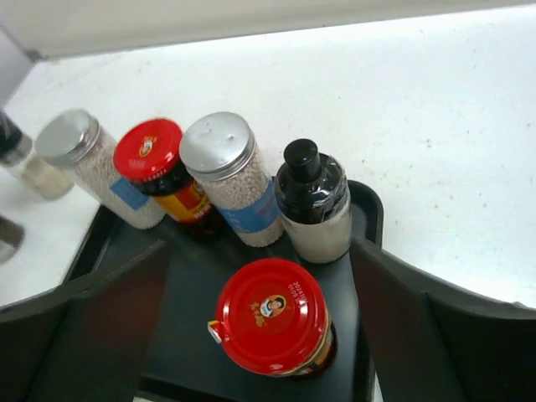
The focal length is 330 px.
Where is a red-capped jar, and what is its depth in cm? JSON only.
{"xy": [272, 326], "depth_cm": 18.6}
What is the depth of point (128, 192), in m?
0.352
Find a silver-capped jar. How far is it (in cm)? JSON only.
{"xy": [220, 154], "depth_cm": 24.2}
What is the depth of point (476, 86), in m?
0.404
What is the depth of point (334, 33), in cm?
51.8
